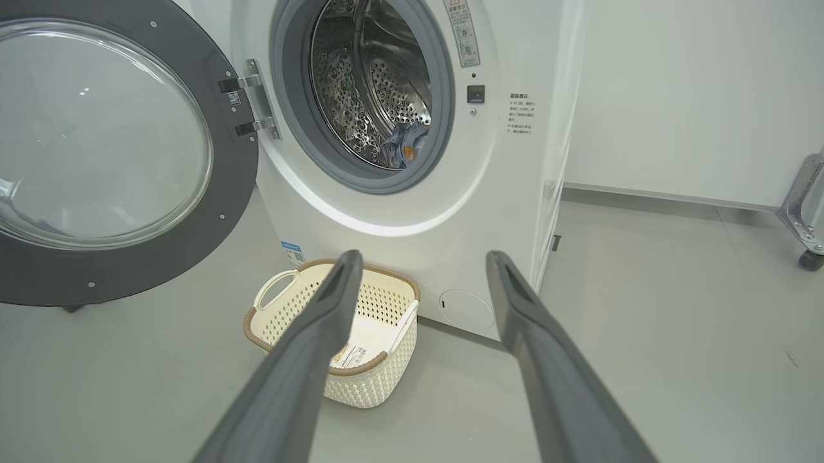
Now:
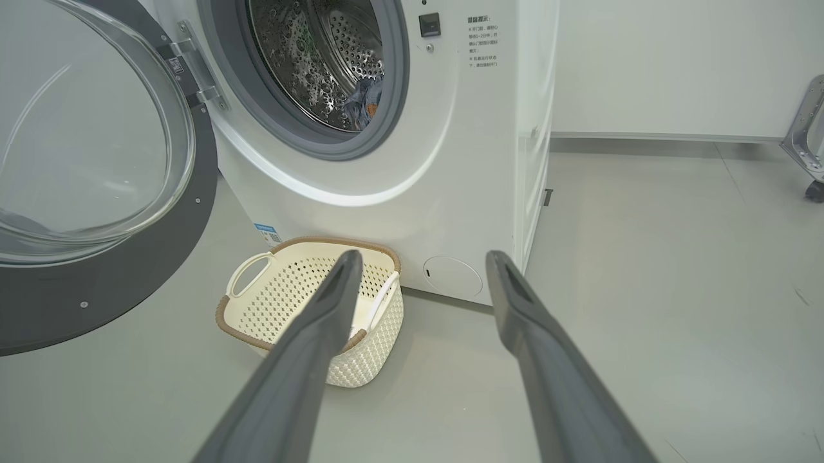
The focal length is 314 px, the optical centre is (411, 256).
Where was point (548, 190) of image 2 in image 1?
[557, 236]
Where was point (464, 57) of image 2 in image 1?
[503, 123]
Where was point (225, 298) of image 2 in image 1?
[252, 310]
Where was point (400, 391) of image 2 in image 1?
[409, 416]
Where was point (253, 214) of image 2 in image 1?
[282, 232]
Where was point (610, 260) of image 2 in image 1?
[614, 308]
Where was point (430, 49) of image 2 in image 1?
[473, 112]
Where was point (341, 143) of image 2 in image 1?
[379, 179]
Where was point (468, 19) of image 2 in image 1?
[511, 95]
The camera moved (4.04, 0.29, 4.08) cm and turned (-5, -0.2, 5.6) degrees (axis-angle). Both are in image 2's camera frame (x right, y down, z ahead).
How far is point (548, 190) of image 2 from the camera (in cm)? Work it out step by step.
Same point in image 1: (557, 236)
Lens distortion: small
Without the rotation = (557, 236) rotated by (5, 0.2, -5.6) degrees = (556, 194)
Disparity in x = 556 - 548 = 8 px, too small to triangulate
Depth by eye ≈ 87.6 cm
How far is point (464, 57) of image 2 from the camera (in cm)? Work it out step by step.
Same point in image 1: (503, 123)
Lens distortion: small
Without the rotation = (503, 123) rotated by (5, 0.2, -5.6) degrees = (493, 80)
Disparity in x = 493 - 464 = 29 px
Pixels from centre = 493 - 411 = 82 px
Depth = (focal length * move right - pixels from centre * move ahead) / disparity = (314 * 4.04 - 82 * 4.08) / 29 = (1268.56 - 334.56) / 29 = 934 / 29 = 32.2 cm
